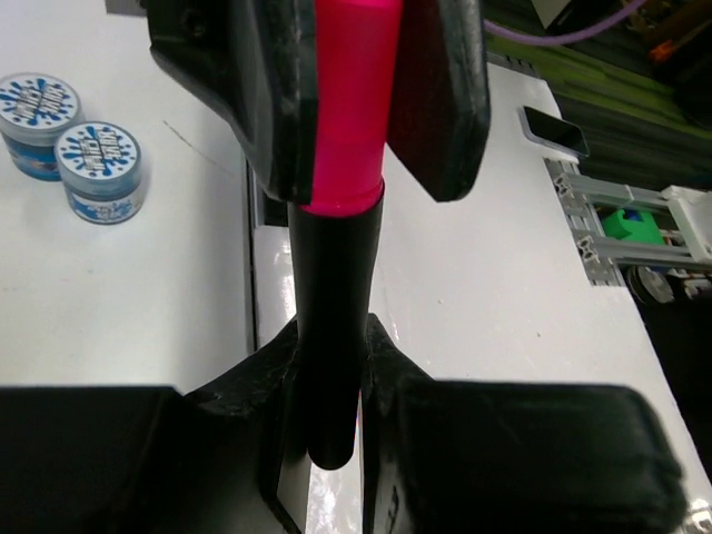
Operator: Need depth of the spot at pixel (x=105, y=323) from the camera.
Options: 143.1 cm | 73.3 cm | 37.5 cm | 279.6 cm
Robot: 37.5 cm
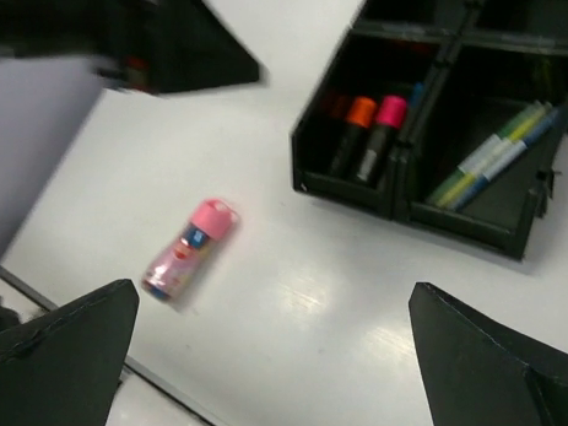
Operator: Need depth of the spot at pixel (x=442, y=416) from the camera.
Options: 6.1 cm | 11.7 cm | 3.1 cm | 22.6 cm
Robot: 11.7 cm
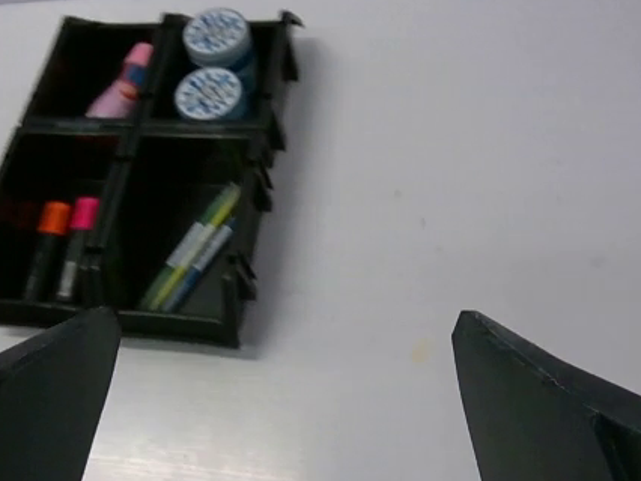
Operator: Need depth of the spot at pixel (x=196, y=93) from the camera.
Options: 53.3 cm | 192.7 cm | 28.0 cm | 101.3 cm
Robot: 53.3 cm
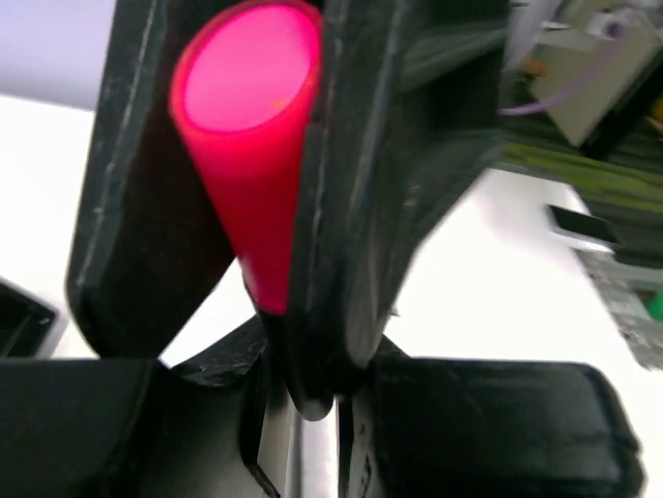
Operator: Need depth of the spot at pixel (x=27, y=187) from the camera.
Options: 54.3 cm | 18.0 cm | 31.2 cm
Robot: 54.3 cm
